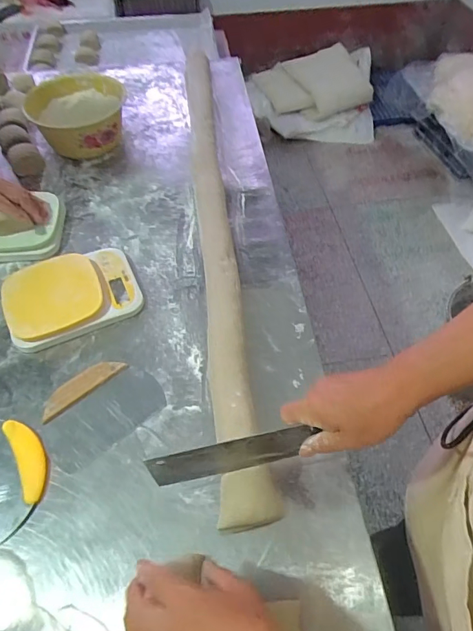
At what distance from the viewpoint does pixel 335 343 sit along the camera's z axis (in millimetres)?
1549

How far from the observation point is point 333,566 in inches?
19.22

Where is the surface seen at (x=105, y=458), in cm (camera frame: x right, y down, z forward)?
(-16.6, 18.0, 55.3)

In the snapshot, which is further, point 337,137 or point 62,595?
point 337,137

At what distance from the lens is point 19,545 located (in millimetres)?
498

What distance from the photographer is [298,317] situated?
676 millimetres

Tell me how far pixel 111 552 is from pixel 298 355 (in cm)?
34.4

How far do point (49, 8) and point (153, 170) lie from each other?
172.1 cm

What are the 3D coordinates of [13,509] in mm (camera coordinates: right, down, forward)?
(-263, 228, 517)

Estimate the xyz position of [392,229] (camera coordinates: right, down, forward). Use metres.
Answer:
(0.646, -0.355, 1.816)

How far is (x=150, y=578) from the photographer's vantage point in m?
0.40

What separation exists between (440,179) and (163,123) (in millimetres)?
1524

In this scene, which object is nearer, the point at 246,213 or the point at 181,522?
the point at 181,522

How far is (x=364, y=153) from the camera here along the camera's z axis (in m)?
2.21

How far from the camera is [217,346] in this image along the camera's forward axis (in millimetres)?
605

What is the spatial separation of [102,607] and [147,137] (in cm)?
86.2

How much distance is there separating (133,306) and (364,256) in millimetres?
1274

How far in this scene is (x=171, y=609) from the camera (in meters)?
0.36

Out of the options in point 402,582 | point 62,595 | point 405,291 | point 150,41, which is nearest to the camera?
point 62,595

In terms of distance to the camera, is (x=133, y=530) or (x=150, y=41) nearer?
(x=133, y=530)

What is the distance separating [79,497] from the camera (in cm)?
52.8

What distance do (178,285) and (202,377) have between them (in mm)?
177

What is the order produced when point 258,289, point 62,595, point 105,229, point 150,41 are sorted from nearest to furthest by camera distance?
point 62,595
point 258,289
point 105,229
point 150,41
